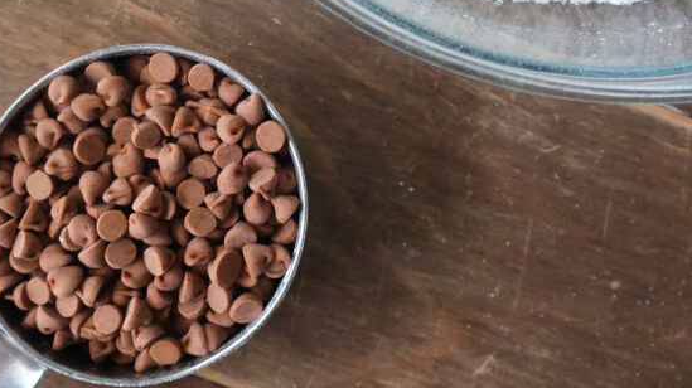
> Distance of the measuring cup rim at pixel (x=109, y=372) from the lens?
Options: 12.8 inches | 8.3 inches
12.8 inches
